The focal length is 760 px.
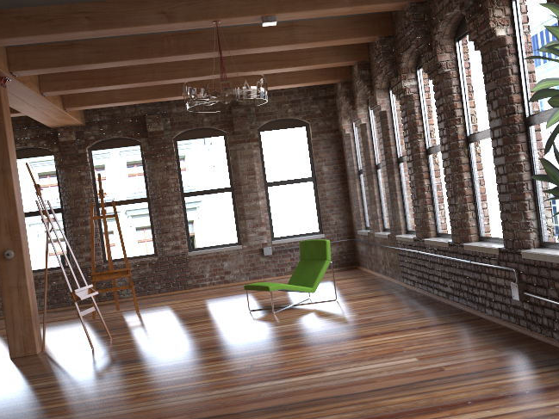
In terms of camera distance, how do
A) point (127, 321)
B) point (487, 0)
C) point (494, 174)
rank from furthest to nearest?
point (127, 321), point (494, 174), point (487, 0)

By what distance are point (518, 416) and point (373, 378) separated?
1.45m

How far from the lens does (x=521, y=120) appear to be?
5.94 metres

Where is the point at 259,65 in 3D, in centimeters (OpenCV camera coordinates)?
(-26, -193, 1031)

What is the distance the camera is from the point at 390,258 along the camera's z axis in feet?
35.8

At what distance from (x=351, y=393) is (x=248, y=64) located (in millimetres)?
6247

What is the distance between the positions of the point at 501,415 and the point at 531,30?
3.08m

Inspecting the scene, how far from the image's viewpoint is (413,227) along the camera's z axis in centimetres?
999

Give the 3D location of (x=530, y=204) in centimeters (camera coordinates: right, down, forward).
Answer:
(199, -4, 594)

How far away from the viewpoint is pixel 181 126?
13544 mm

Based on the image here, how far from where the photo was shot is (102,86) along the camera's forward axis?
10153mm

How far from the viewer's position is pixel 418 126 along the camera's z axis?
8870 millimetres

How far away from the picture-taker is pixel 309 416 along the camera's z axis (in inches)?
180

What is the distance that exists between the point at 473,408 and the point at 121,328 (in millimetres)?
6447

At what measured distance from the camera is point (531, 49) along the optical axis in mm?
5759

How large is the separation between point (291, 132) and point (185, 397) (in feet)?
28.9

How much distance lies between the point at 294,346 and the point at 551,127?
3.01 m

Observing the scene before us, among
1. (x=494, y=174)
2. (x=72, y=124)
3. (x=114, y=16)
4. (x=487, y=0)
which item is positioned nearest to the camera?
(x=487, y=0)

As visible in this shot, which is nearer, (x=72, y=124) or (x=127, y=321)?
(x=127, y=321)

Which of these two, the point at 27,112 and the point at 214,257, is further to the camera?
the point at 214,257

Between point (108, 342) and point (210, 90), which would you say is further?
point (108, 342)

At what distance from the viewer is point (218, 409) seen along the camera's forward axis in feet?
16.7

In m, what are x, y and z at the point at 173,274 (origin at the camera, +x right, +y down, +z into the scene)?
(-1.85, 1.15, 13.55)
